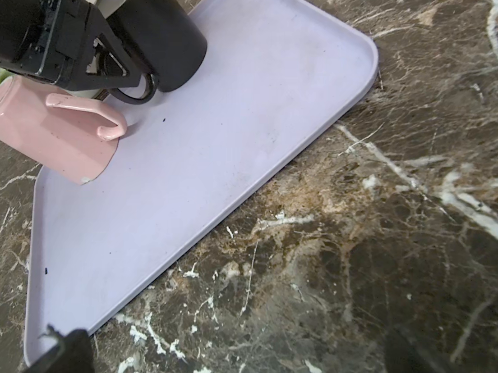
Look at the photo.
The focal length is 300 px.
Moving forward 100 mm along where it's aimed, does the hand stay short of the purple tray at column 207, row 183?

Yes

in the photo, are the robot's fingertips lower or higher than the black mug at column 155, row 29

Lower

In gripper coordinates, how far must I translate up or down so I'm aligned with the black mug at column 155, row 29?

Up 70 mm

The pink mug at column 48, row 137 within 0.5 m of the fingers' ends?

Yes

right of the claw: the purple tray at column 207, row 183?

No

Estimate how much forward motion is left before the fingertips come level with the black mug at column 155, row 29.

263 mm

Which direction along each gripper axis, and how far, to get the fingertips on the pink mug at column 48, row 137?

Left 194 mm, down 23 mm and forward 230 mm

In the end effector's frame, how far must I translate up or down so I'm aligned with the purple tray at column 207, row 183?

Down 38 mm

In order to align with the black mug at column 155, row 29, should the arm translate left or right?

Left

